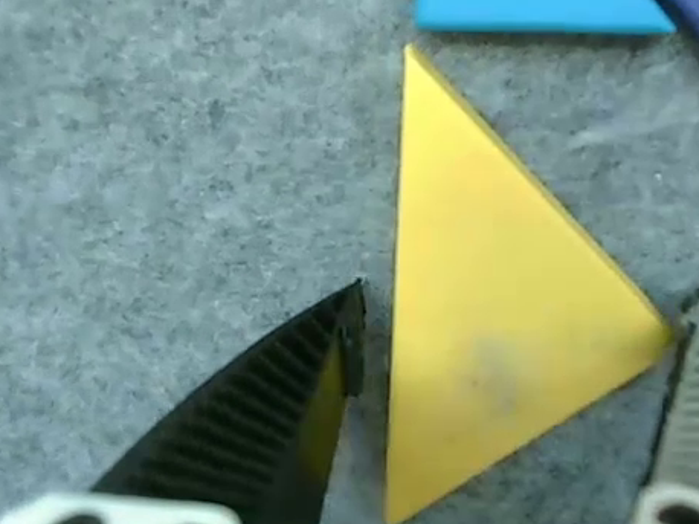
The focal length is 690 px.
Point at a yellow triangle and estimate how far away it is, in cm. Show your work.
Position in the image: (521, 324)
Endpoints: (396, 284), (643, 295)
Span in pixels = sqrt((643 - 396)^2 + (295 - 284)^2) = 247 px
Actual span: about 4.2 cm
Distance from the camera = focal length * actual span / span in pixels = 690 * 4.2 / 247 = 11.7 cm
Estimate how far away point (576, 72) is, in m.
0.106
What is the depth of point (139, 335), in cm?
13.2
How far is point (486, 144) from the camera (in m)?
0.107
